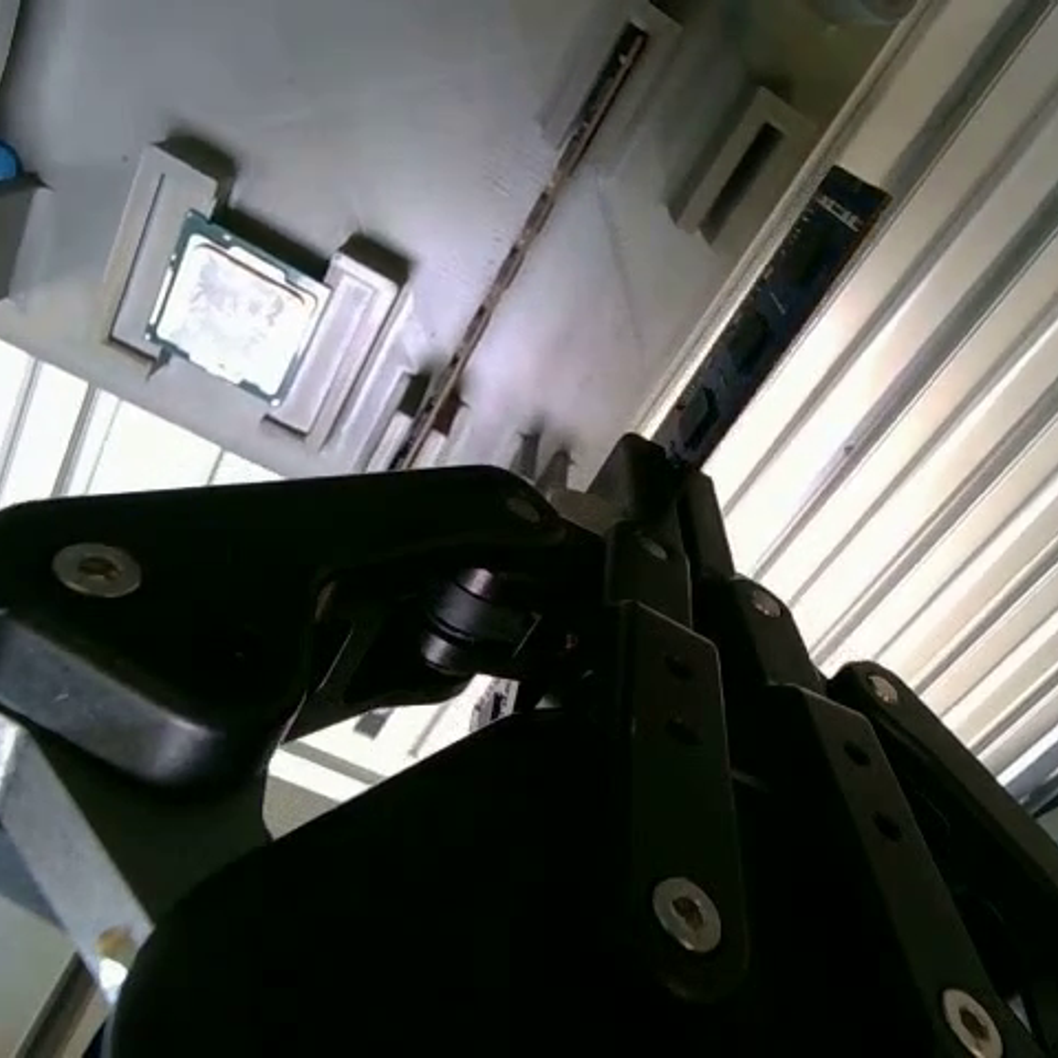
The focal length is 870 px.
Question: ram visible?
Answer: yes

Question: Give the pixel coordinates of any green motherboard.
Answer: I don't see the green motherboard anywhere in the frame.

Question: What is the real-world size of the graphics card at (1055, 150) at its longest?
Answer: I don't see any graphics card in this image.

